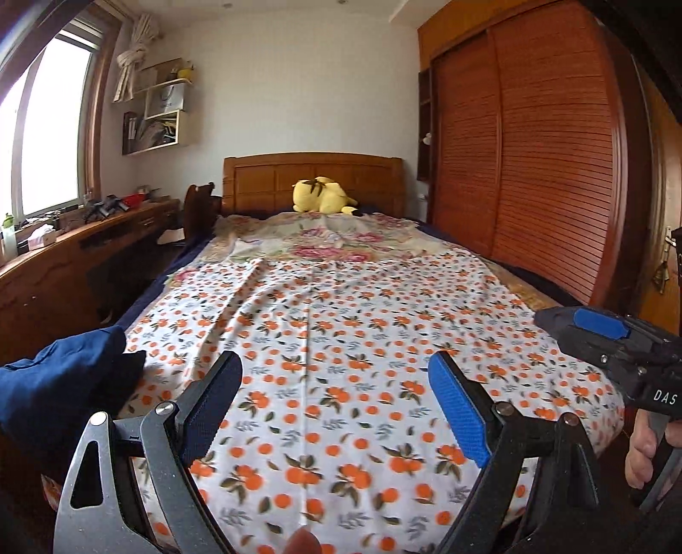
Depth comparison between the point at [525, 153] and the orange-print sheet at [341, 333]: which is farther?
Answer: The point at [525, 153]
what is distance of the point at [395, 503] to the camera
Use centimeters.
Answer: 23.5 centimeters
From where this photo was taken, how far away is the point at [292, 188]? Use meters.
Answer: 1.908 meters
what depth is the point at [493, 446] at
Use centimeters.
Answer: 6.0 centimeters
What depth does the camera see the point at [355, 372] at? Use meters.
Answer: 0.481 meters
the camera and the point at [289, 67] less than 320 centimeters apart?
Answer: Yes
